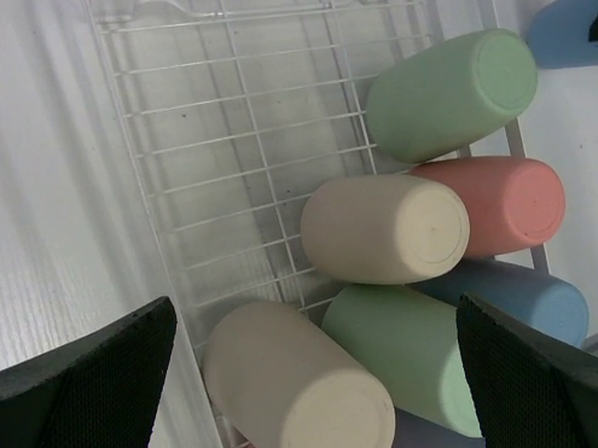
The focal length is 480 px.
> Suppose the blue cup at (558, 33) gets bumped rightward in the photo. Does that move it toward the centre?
no
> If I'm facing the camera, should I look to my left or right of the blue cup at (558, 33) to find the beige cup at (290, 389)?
right
